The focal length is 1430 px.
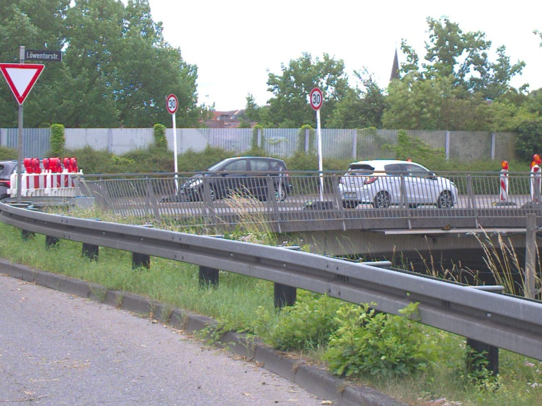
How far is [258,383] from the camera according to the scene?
9967 millimetres

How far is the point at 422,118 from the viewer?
58.1 m

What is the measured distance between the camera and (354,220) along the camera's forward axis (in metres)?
36.6

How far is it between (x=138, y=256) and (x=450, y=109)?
3985 centimetres

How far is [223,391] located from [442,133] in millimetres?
48426

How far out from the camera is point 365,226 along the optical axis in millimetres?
36741

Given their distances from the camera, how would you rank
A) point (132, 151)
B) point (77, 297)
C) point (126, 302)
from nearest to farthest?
1. point (126, 302)
2. point (77, 297)
3. point (132, 151)

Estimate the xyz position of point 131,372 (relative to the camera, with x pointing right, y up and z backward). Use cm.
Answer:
(-104, -125, -1061)

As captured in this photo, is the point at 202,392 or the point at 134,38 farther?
the point at 134,38

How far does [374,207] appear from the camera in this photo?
121 feet

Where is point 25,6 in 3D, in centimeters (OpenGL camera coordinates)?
(-1284, 1026, -7457)

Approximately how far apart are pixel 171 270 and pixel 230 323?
4597 millimetres

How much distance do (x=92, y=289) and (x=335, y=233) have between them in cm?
2181

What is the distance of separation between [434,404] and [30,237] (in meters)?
13.8

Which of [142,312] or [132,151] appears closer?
[142,312]

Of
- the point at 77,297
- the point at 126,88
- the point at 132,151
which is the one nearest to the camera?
the point at 77,297

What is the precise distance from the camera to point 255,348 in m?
10.9

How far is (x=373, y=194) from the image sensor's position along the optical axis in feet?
134

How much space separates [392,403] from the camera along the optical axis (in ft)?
27.9

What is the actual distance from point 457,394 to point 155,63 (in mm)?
64127

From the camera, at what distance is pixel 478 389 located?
8.92 metres

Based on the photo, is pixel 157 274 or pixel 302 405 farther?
pixel 157 274

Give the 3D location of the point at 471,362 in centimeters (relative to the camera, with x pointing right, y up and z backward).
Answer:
(126, -100, -903)
